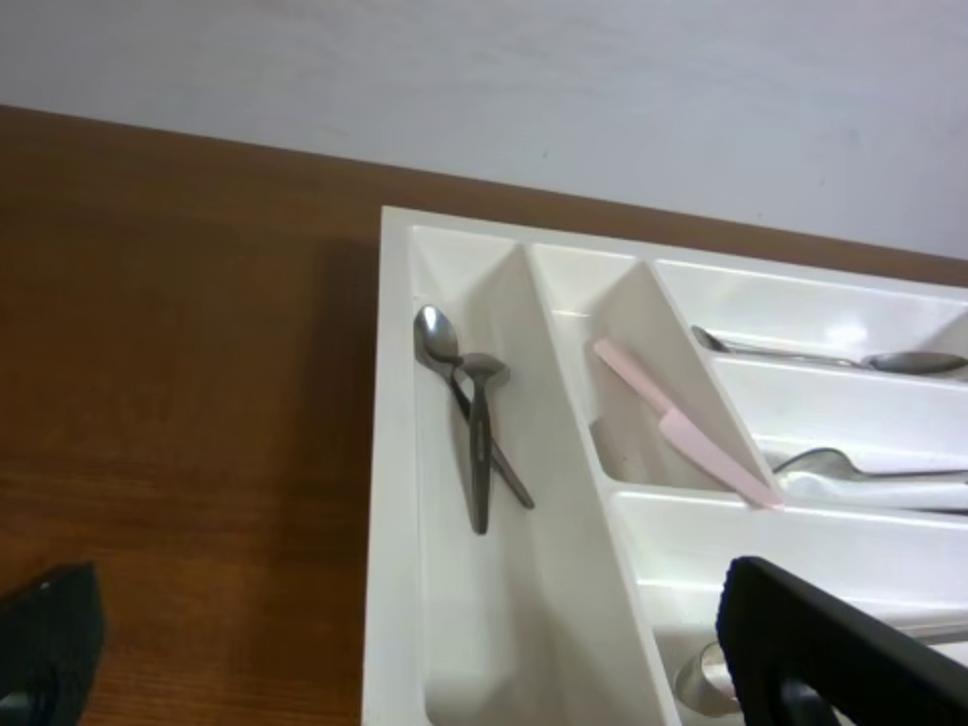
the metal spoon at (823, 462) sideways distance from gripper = right by 21.7 cm
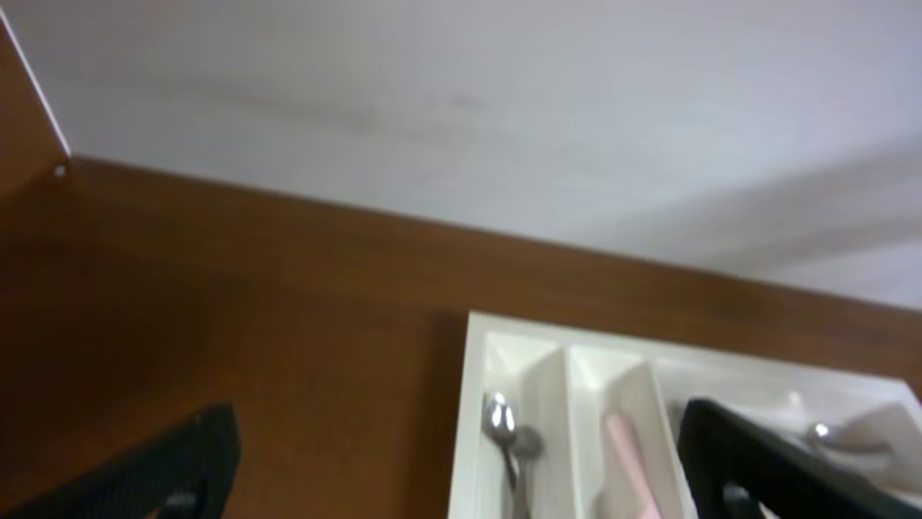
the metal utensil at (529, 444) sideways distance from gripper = right by 5.9 cm
